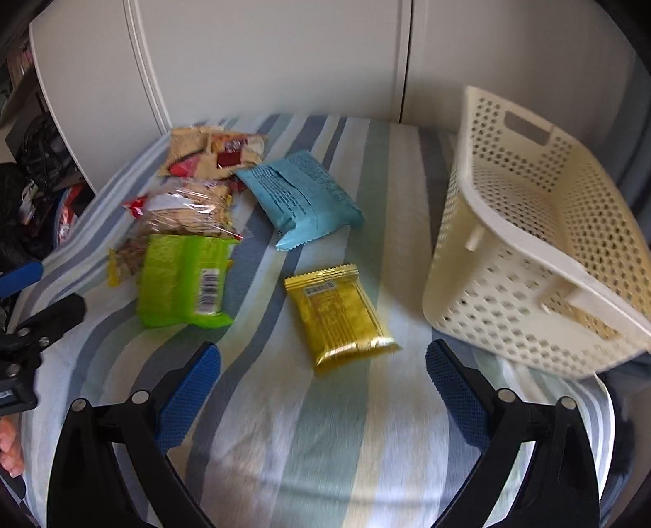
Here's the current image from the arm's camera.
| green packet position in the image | [181, 280] |
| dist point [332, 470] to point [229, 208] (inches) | 8.6 |
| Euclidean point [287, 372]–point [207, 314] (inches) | 2.4 |
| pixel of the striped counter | [282, 452] |
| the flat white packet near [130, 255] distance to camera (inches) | Not visible. |
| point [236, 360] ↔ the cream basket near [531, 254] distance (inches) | 5.9 |
